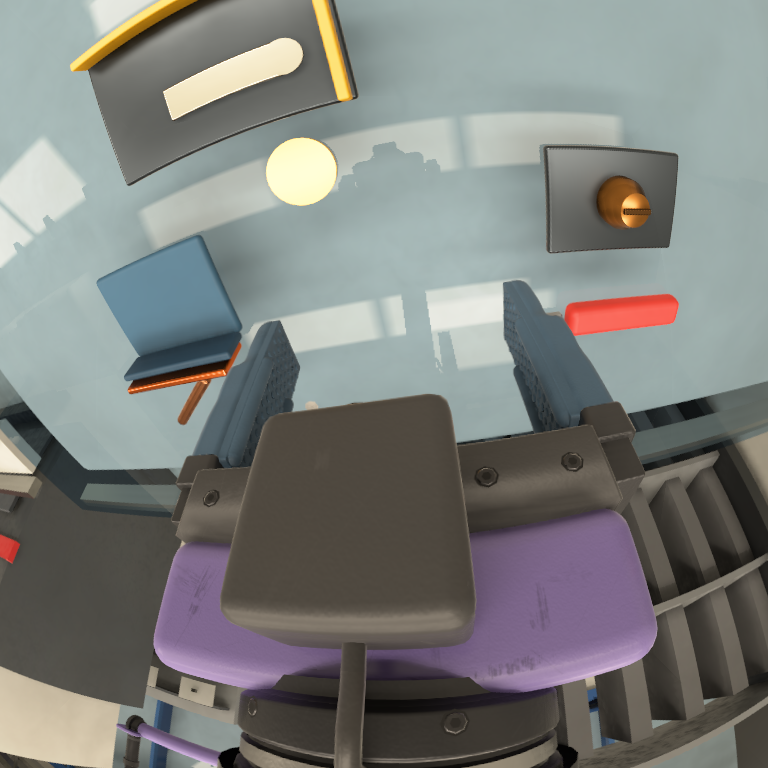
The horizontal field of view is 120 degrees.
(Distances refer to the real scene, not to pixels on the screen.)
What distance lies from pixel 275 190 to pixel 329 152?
0.162 feet

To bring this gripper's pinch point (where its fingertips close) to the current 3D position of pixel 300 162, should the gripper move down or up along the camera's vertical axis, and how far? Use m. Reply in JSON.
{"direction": "up", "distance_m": 0.133}

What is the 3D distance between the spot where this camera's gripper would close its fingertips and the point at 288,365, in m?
0.049

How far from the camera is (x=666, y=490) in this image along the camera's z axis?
0.899 m

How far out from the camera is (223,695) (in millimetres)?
2128

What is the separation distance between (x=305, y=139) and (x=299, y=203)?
0.050 m

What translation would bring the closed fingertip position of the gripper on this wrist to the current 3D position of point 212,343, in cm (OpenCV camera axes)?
(-16.2, -1.2, 15.4)

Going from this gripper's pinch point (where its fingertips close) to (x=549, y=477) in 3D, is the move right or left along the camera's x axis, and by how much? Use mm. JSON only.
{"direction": "right", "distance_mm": 27}

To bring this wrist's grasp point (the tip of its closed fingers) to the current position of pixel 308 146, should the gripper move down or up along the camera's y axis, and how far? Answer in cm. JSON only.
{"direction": "up", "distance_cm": 14.1}

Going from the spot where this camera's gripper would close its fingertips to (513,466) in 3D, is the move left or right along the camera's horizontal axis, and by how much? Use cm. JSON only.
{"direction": "right", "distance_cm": 2.1}

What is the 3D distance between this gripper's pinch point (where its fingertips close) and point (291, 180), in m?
0.162

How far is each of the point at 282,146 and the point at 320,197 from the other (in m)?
0.049

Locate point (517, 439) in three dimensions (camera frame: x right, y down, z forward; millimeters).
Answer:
(28, 11, 72)

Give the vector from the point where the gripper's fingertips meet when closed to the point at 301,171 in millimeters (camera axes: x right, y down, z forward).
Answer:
(-64, -128, 73)

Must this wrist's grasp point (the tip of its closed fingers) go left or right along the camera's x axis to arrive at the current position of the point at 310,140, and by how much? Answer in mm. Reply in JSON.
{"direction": "left", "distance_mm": 56}

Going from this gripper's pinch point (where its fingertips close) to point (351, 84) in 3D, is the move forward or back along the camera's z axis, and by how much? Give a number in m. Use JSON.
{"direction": "forward", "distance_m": 0.029}

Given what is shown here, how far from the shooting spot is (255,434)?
0.390 ft

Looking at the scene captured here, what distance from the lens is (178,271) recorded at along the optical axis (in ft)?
0.900

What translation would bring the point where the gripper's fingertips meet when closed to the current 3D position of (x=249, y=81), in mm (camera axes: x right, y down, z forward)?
(-95, -178, 20)

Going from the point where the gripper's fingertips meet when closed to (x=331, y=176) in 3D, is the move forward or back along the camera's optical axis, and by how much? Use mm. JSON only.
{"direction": "forward", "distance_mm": 76}
